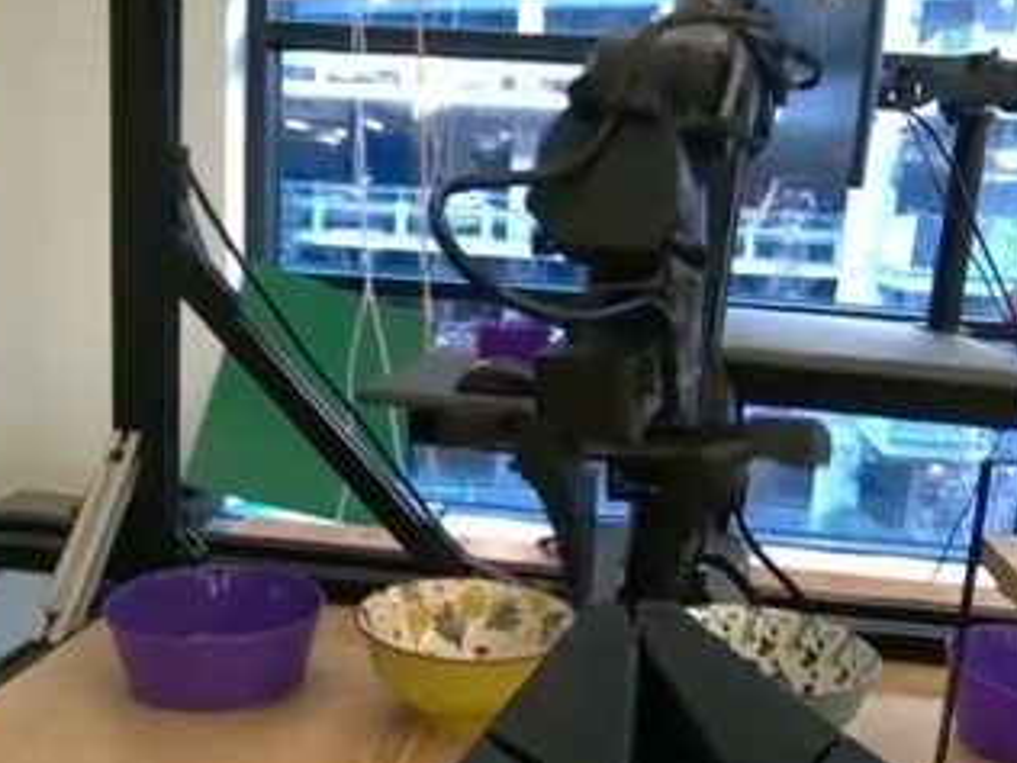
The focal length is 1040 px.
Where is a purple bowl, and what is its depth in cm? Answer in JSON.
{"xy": [246, 645], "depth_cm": 55.2}
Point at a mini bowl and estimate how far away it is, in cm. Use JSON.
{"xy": [497, 629], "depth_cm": 62.3}
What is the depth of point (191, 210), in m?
0.700
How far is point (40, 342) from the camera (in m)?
3.295
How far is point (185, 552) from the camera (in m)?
0.734
